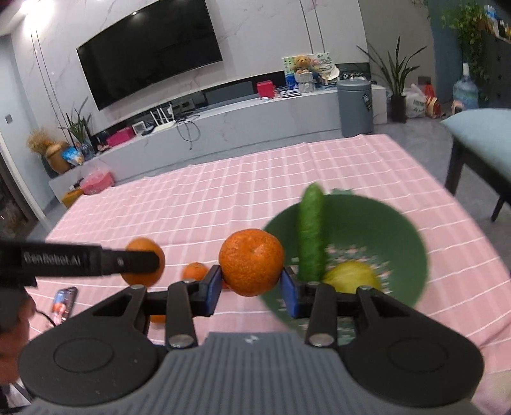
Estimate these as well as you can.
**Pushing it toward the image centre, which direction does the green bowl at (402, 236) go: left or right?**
Left

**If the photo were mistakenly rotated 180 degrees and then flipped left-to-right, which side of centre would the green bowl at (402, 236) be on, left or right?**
Right

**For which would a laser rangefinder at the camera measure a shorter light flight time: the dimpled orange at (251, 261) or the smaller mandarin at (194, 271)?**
The dimpled orange

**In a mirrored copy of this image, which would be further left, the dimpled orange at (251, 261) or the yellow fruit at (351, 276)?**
The yellow fruit

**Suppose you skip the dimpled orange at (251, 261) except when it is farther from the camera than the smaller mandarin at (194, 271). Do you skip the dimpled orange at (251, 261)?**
Yes

